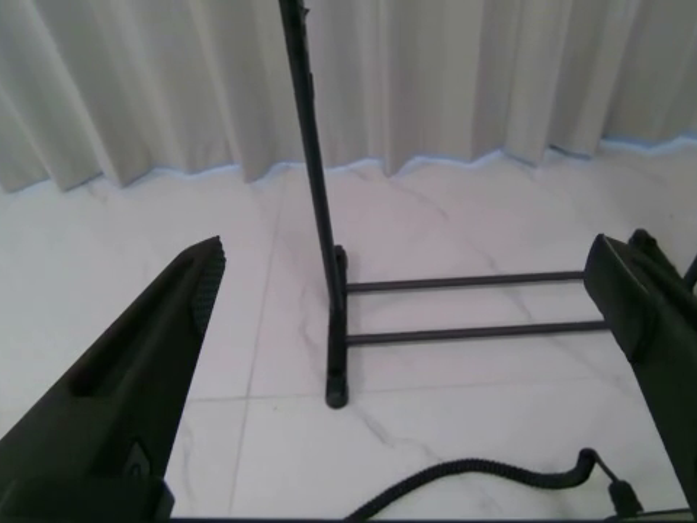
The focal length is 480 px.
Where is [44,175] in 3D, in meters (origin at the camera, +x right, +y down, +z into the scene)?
(-0.920, -0.263, 1.455)

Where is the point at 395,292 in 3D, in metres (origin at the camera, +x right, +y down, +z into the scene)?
(0.109, 0.070, 1.036)

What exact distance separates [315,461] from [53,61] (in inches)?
45.49

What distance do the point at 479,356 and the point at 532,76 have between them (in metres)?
0.795

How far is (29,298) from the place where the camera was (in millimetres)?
1105

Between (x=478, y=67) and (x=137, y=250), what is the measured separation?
998mm

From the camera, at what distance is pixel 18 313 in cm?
107.3

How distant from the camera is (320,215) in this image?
0.763 metres

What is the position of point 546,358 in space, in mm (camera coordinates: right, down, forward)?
(386, 187, 886)

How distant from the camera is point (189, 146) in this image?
55.24 inches

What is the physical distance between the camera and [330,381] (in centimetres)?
84.0

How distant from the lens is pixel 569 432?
2.544 ft

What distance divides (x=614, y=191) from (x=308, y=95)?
995mm

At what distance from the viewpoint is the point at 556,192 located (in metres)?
1.268

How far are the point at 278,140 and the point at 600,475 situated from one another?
3.809 ft

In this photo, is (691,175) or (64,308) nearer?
(64,308)

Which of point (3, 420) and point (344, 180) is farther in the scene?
point (344, 180)

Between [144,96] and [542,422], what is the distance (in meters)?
1.281

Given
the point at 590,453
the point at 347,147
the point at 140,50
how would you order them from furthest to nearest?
the point at 347,147 → the point at 140,50 → the point at 590,453

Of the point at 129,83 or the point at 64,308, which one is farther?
the point at 129,83

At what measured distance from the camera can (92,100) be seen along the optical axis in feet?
4.186

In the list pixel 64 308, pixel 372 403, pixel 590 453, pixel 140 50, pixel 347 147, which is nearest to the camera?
pixel 590 453

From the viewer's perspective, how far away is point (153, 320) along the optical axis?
162mm
